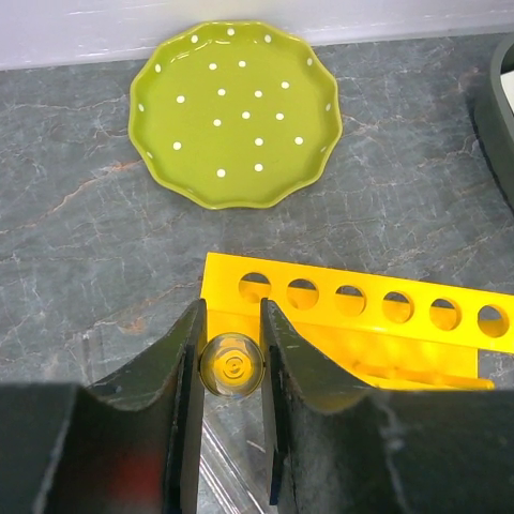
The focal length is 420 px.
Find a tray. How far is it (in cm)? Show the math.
Position in the image: (235, 118)
Edges: (130, 115), (339, 115)
Size in the image = 339 - 130 = 209 px
True size ≈ 19.2 cm
Distance from the camera = focal length · true size / size in the image = 420 · 19.2 / 209 = 38.6 cm
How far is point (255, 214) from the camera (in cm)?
38.4
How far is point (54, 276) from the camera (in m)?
0.368
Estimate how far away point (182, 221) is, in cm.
38.2
